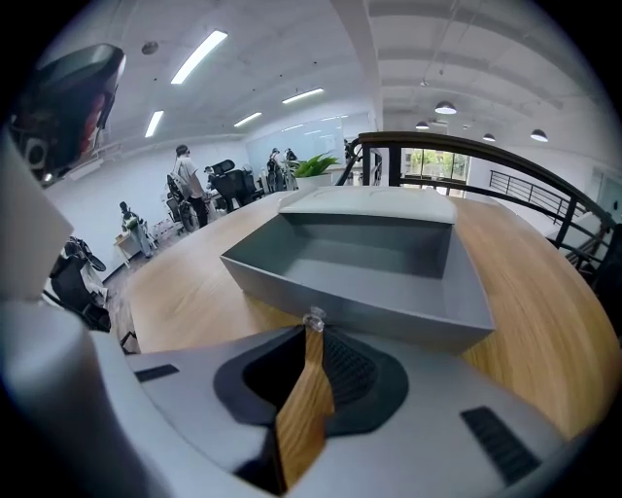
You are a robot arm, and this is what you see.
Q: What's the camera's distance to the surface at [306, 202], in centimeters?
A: 23.5 centimeters
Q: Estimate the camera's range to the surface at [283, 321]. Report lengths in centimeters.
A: 14.5 centimeters
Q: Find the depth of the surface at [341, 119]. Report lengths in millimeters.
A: 3410 millimeters
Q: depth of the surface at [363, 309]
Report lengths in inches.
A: 4.0 inches
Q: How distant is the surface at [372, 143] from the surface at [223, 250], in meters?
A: 0.797 meters
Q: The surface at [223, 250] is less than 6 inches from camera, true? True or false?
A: false
